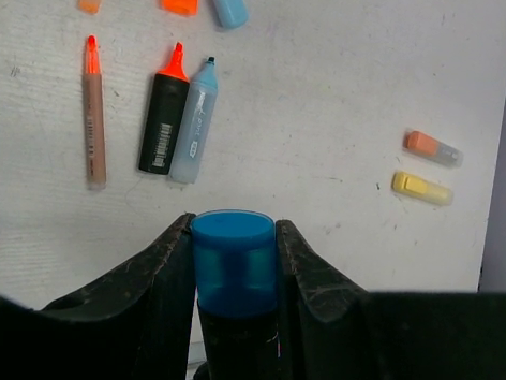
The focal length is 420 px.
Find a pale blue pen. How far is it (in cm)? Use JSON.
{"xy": [202, 96], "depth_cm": 32.9}
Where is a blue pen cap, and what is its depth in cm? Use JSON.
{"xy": [235, 250], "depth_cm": 11.9}
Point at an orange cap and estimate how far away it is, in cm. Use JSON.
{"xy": [418, 143], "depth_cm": 49.6}
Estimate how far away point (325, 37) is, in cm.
41.4
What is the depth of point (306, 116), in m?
0.412
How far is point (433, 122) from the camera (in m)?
0.533
